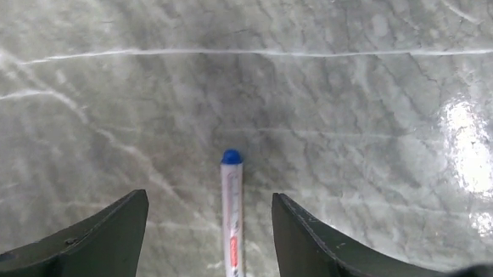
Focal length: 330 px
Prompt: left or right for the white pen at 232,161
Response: For the white pen at 232,161, it's right.

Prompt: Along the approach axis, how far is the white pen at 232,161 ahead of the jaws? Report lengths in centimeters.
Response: About 3.2 centimeters.

